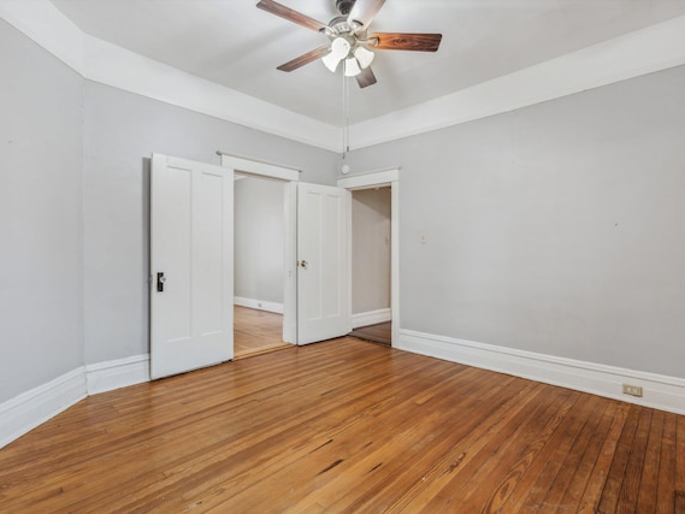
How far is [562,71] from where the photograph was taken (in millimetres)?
3111

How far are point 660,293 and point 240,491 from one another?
3.36 metres

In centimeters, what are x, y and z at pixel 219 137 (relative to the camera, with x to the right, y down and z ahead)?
(-138, -134, 373)

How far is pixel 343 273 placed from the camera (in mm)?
4945

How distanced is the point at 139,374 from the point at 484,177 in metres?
4.03

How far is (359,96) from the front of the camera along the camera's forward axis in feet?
13.1

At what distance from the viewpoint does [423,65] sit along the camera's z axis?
3294 millimetres

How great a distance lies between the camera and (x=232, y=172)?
148 inches

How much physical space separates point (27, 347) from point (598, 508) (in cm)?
358

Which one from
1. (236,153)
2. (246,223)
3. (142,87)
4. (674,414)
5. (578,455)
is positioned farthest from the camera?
(246,223)

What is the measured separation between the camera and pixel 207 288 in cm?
354

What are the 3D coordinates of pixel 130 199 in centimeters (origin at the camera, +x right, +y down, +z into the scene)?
(-199, -54, 313)

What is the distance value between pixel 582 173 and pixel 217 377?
3.95m

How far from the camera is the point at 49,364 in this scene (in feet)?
8.30

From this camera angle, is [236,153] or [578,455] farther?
[236,153]

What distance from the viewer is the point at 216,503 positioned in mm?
1616

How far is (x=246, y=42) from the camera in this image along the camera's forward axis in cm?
296

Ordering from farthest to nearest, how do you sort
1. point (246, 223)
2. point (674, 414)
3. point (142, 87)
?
1. point (246, 223)
2. point (142, 87)
3. point (674, 414)

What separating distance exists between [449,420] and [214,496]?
1627 millimetres

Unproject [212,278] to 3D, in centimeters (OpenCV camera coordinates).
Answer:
(-139, 23, 358)

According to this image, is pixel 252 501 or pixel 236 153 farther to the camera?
pixel 236 153

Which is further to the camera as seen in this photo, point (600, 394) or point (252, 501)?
point (600, 394)

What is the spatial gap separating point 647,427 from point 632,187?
6.15ft
